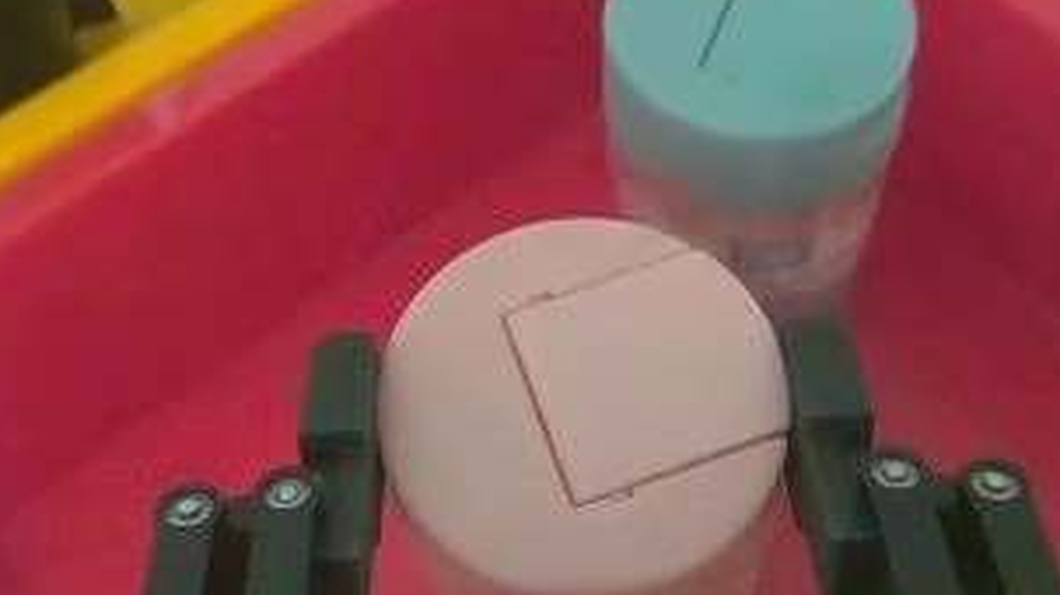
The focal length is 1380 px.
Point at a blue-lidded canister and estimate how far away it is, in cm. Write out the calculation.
Position in the image: (757, 26)
Endpoints: (607, 62), (893, 145)
Size in pixels = sqrt((893 - 607)^2 + (145 - 62)^2) = 298 px
Actual size: about 4.6 cm
Distance from the camera = focal length * actual size / size in pixels = 1380 * 4.6 / 298 = 21.3 cm
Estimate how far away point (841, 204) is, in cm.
22.0
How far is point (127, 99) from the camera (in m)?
0.232
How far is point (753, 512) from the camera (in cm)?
15.2
